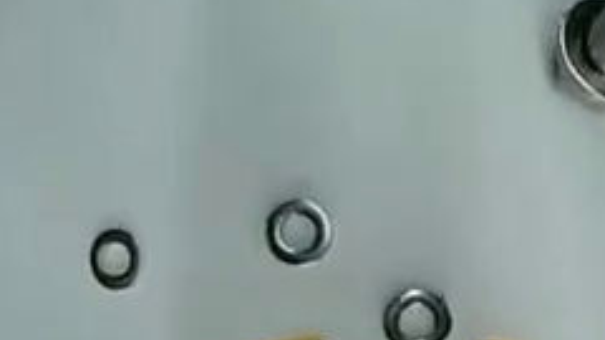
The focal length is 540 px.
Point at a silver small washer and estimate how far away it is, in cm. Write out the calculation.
Location: (296, 255)
Opposite edges: (265, 232), (331, 232)
Apparent size = 331 - 265 = 66 px
Actual size ≈ 1.9 cm
Depth = focal length * actual size / apparent size = 540 * 1.9 / 66 = 15.5 cm
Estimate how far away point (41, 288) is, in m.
0.14
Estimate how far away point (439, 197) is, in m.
0.15
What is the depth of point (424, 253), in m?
0.15
